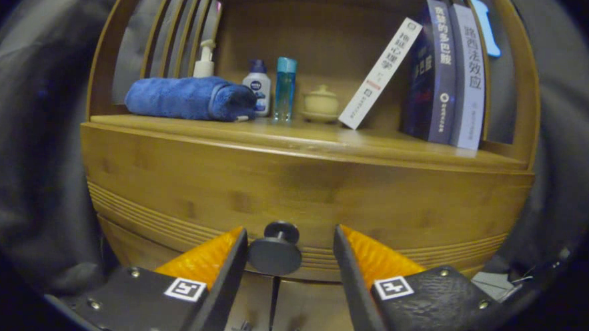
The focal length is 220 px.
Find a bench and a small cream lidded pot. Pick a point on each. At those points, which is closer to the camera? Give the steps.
Bench: pixel (329, 140), depth: about 17.4 cm
Small cream lidded pot: pixel (321, 103), depth: about 39.2 cm
Comparison: 17.4 < 39.2
Answer: bench
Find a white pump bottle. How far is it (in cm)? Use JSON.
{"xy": [204, 60], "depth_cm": 41.4}
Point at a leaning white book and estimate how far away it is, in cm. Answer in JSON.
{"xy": [381, 73], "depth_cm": 30.7}
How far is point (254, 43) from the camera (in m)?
0.494
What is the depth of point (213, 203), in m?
0.168
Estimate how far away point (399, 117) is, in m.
0.465
